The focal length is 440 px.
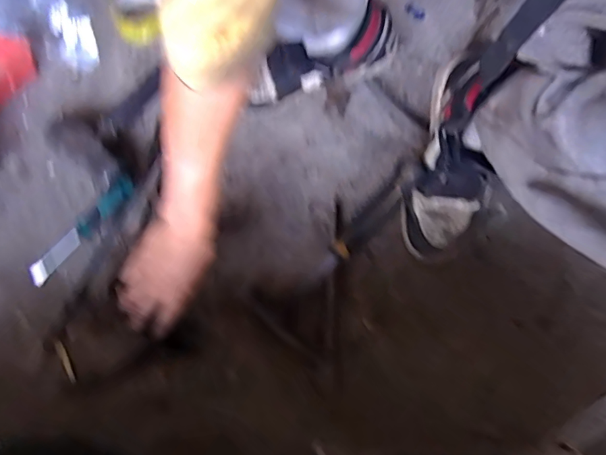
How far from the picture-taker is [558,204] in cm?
40.4

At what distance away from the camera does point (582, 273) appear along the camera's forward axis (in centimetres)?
63.2

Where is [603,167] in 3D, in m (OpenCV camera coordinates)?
(0.244, -0.050, 0.401)

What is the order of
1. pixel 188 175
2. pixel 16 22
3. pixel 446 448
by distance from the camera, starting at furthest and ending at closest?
1. pixel 16 22
2. pixel 446 448
3. pixel 188 175

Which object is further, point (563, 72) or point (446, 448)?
point (446, 448)

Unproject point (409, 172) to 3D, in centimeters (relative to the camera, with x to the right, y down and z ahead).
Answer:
(13.1, -7.0, 58.0)

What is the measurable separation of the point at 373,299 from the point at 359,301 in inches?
0.69

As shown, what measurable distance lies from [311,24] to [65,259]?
44.8cm

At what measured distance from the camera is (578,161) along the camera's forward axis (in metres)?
0.417

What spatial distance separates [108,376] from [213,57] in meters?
0.435

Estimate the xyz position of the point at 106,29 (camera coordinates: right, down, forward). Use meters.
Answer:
(-0.316, -0.319, 0.670)

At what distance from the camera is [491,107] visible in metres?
0.441

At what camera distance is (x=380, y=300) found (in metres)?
0.598

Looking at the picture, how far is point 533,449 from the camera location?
0.562 metres

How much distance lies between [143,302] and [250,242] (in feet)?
0.576

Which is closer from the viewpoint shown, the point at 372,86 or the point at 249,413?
the point at 249,413

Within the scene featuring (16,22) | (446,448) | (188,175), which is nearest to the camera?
(188,175)

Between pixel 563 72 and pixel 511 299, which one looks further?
pixel 511 299

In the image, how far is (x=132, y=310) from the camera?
500 millimetres

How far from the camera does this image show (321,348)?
1.888 feet

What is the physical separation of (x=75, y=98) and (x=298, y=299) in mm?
478

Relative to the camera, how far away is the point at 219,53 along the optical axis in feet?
1.047

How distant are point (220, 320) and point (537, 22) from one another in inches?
17.79
